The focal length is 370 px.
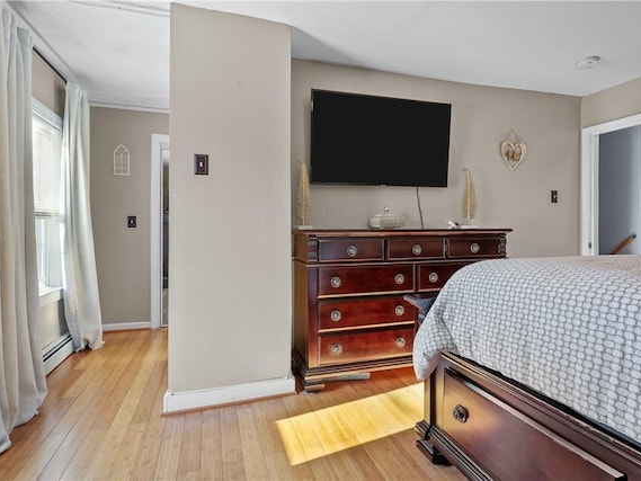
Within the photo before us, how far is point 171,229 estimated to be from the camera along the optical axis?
2.03m

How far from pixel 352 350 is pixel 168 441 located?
3.66ft

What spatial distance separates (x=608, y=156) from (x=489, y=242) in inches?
93.7

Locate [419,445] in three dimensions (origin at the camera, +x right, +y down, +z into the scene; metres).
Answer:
(0.44, 0.91, 1.64)

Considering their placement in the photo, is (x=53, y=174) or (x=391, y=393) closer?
(x=391, y=393)

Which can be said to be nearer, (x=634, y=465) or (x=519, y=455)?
(x=634, y=465)

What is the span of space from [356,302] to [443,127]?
1614 mm

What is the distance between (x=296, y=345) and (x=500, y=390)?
160 cm

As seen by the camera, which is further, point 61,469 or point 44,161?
point 44,161

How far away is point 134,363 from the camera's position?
276 cm

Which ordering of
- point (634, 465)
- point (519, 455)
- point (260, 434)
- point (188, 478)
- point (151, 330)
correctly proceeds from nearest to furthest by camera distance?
point (634, 465) → point (519, 455) → point (188, 478) → point (260, 434) → point (151, 330)

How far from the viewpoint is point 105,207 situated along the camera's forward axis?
11.8 ft

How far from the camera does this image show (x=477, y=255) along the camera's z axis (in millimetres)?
2612

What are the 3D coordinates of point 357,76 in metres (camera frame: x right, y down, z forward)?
(0.29, -1.26, 2.85)

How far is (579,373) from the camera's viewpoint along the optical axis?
91cm

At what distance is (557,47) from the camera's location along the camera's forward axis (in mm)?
2537

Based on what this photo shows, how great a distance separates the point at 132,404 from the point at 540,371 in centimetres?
206

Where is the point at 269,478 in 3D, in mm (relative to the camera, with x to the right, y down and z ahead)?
(-201, 945, 1478)

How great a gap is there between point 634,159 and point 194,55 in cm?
447

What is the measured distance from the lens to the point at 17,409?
181 centimetres

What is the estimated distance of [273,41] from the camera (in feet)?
7.26

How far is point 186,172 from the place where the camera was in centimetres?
206

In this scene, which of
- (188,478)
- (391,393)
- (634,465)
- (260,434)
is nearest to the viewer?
(634,465)
